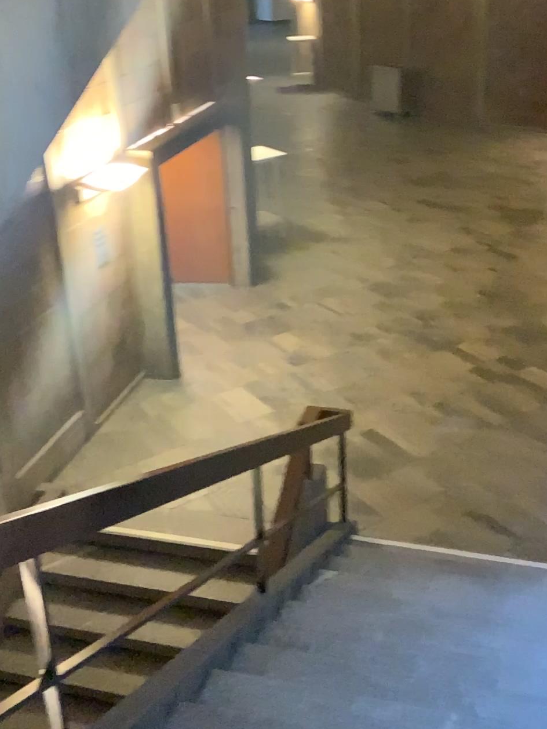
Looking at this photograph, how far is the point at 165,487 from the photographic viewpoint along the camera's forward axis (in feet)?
9.91

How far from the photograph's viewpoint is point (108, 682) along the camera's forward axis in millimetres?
3117

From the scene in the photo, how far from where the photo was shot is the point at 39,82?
2.56 meters

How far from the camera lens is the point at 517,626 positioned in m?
4.55

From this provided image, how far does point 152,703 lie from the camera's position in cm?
316

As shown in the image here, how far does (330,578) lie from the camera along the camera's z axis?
16.4ft

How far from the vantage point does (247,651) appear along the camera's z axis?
3.92 metres

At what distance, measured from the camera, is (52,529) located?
2.49 meters

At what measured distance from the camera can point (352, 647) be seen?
405 cm
